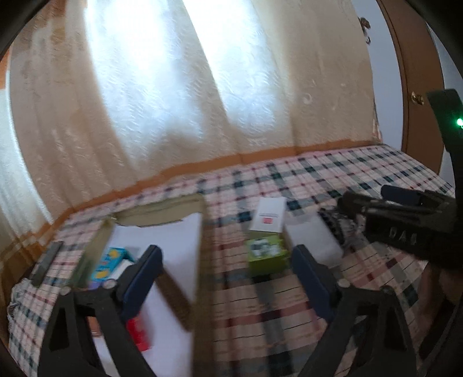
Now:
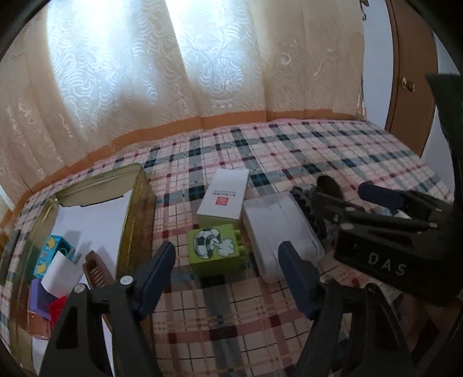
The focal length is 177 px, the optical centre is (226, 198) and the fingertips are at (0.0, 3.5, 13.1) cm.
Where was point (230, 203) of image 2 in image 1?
[274, 222]
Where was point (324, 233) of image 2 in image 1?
[343, 239]
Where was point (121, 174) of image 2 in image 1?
[182, 201]
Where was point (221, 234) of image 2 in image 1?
[270, 242]
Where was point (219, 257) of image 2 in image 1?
[269, 256]
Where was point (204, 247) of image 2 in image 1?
[258, 251]
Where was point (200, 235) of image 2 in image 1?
[254, 243]
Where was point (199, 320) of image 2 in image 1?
[252, 307]
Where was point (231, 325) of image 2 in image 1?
[276, 309]
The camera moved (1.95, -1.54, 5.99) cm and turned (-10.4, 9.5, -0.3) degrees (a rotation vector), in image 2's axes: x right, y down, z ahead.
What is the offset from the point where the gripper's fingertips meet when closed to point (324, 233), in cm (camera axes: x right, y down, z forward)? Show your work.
In image 1: (343, 239)
Lens distortion: too large to triangulate
Depth by eye ≈ 13.5 cm
Right of the camera ≈ 8.5 cm
Down from the camera ≈ 3.0 cm
Offset = (right, down, depth) - fingertips = (8.5, 3.0, 13.5) - (0.0, 3.5, 13.1) = (8.5, -0.5, 0.4) cm
Would the fingertips close on that exact spot? no
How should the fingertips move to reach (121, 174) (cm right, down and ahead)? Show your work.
In image 1: (182, 201)
Lens distortion: too large to triangulate
Depth by eye ≈ 20.2 cm
Right of the camera ≈ -13.8 cm
Down from the camera ≈ -3.2 cm
Offset = (right, down, depth) - fingertips = (-13.8, -3.2, 20.2) - (0.0, 3.5, 13.1) = (-13.8, -6.7, 7.1) cm
Would the fingertips close on that exact spot? no
